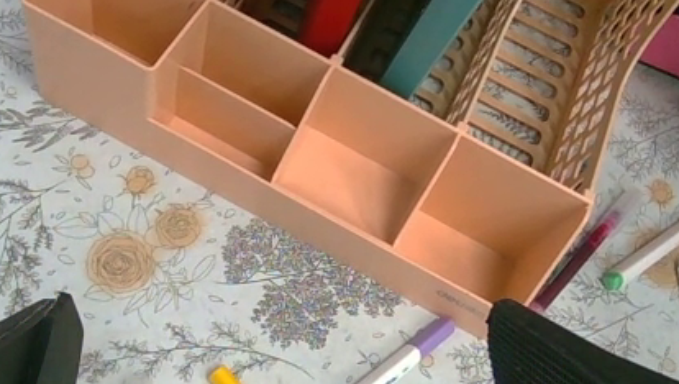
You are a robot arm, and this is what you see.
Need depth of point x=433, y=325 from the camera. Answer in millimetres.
~434 millimetres
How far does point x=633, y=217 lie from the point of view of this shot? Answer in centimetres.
~51.7 centimetres
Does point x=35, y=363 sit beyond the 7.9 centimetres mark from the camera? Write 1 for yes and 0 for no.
1
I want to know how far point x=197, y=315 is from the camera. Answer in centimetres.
~40.2 centimetres
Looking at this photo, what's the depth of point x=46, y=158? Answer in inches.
~16.6 inches
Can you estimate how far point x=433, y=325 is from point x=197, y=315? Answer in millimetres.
~143 millimetres
